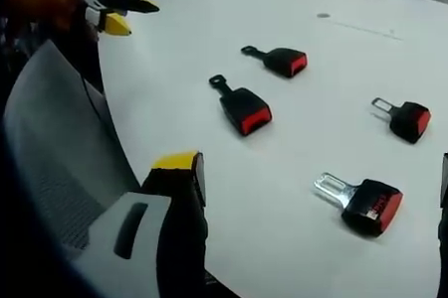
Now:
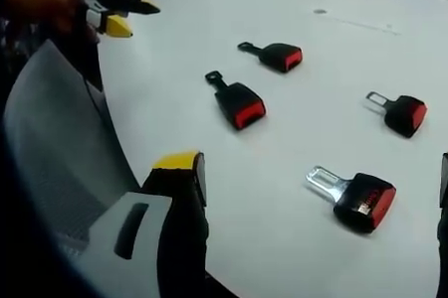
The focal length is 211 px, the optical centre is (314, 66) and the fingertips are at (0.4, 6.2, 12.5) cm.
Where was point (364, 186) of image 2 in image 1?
[372, 192]
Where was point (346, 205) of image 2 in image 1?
[355, 210]
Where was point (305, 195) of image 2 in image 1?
[312, 200]
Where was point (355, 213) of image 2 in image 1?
[364, 218]
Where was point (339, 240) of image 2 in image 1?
[344, 244]
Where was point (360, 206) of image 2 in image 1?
[369, 211]
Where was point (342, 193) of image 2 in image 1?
[350, 198]
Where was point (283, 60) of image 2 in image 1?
[288, 65]
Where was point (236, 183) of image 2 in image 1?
[242, 188]
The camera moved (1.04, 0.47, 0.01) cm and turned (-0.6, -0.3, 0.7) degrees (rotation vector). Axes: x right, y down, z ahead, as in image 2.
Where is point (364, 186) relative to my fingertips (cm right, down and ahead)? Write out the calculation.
Same point in image 1: (372, 192)
Lens distortion: too large to triangulate
Depth ≈ 17.5 cm
Right of the camera ≈ 4.8 cm
Down from the camera ≈ 11.6 cm
Offset = (right, down, depth) − fingertips = (4.8, 11.6, 17.5) − (0.4, 6.2, 12.5) = (4.4, 5.4, 5.0) cm
Is that point where the fingertips would close? no
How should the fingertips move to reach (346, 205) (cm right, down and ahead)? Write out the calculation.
Same point in image 1: (355, 210)
Lens distortion: too large to triangulate
Depth ≈ 16.3 cm
Right of the camera ≈ 3.0 cm
Down from the camera ≈ 12.9 cm
Offset = (right, down, depth) − fingertips = (3.0, 12.9, 16.3) − (0.4, 6.2, 12.5) = (2.6, 6.7, 3.8) cm
Is that point where the fingertips would close? no
